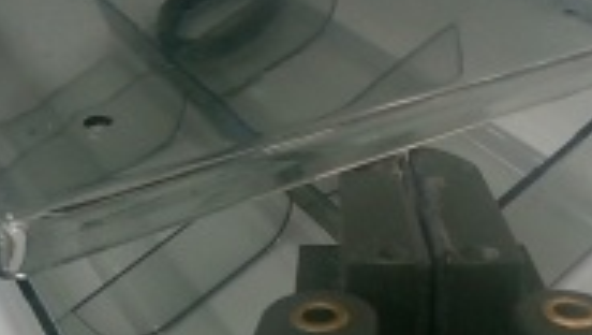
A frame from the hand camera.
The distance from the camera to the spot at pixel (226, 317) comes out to 17.3 centimetres.
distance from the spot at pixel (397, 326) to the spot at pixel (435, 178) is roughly 2.6 centimetres
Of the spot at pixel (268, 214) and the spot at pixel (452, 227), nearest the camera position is the spot at pixel (452, 227).
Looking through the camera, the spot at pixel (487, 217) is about 8.7 centimetres away.
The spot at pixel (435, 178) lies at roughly 9.7 centimetres from the camera.
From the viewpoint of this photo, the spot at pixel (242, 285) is 17.8 centimetres away.
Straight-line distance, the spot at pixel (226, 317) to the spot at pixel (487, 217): 10.1 centimetres.
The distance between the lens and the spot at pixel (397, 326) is 7.9 centimetres.
